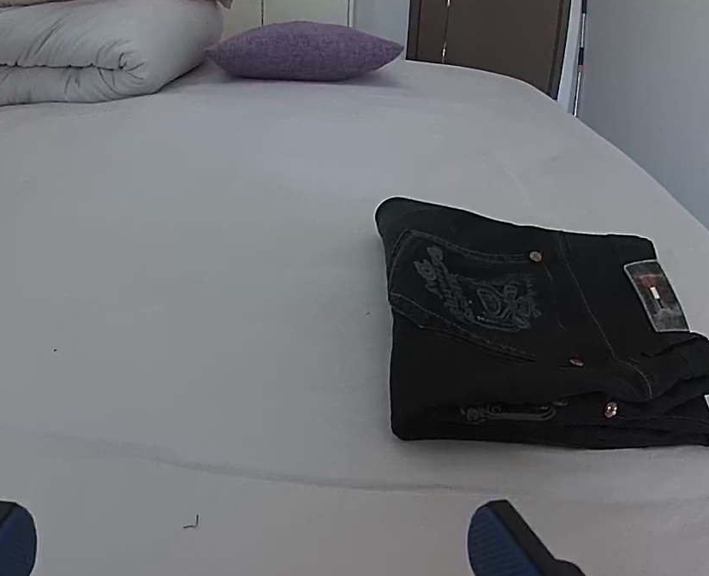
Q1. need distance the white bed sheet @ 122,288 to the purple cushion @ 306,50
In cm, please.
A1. It's about 90.9 cm.

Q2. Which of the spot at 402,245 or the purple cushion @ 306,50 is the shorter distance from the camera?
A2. The spot at 402,245 is the nearer one.

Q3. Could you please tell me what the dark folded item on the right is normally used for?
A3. Wearing on the legs

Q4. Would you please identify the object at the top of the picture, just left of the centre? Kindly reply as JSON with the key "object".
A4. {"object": "purple cushion"}

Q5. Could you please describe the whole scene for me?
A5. A bed covered with a white sheet fills most of the view, with a pair of folded black jeans lying on the right. At the far end are a folded white duvet and a purple cushion, with a brown panel and a pale wall beyond. The two dark blue tips of a gripper are visible along the bottom edge.

